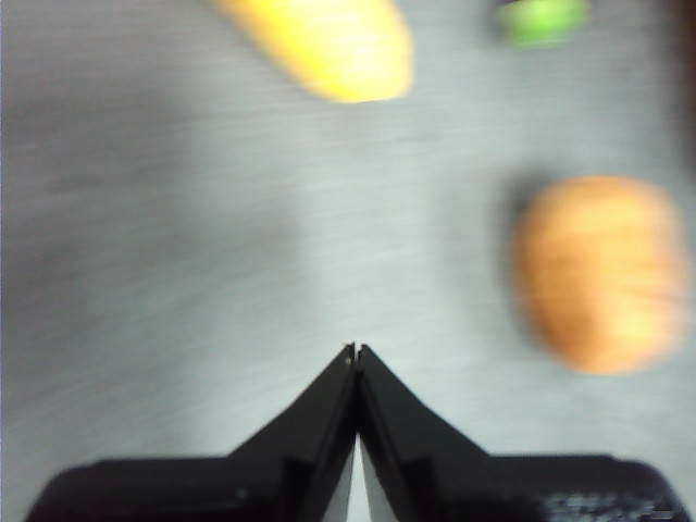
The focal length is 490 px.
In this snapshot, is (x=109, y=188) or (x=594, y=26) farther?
(x=594, y=26)

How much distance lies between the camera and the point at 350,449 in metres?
0.114

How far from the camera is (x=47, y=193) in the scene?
176 millimetres

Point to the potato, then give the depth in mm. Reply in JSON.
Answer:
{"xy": [604, 272], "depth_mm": 211}

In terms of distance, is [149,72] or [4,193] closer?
[4,193]

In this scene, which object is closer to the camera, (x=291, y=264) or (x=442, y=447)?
(x=442, y=447)

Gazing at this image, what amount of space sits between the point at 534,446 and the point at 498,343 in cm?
5.3

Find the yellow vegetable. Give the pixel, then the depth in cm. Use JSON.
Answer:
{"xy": [326, 44], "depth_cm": 19.2}

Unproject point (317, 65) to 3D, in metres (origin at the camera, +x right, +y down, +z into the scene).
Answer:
(-0.016, -0.078, 0.198)

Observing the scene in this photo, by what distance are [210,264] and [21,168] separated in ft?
0.237

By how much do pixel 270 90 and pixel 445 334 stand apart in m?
0.134

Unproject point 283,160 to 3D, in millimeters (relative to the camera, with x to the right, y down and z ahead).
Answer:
(-31, -43, 211)

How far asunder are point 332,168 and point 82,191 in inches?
3.87

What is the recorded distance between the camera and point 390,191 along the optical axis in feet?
0.749

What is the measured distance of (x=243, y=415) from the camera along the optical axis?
0.189m

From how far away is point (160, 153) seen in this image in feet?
0.631

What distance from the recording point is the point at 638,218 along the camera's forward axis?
0.720ft

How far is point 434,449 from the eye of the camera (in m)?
0.080

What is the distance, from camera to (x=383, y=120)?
23.2cm
